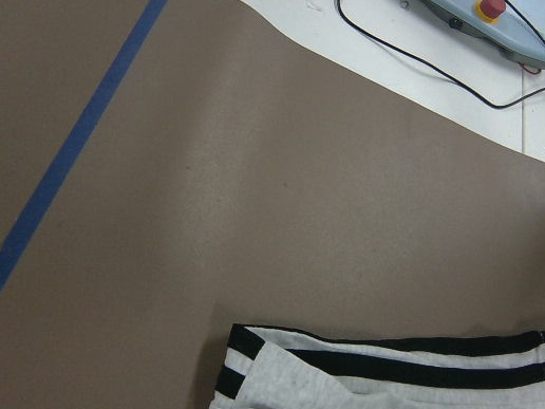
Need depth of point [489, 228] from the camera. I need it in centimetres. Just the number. 35.5
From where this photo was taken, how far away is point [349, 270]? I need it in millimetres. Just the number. 302
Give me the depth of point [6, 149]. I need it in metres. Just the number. 0.260
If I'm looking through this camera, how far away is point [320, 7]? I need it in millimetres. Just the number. 543
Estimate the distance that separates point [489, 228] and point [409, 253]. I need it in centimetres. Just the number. 7.7
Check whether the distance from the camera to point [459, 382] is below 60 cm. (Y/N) Y
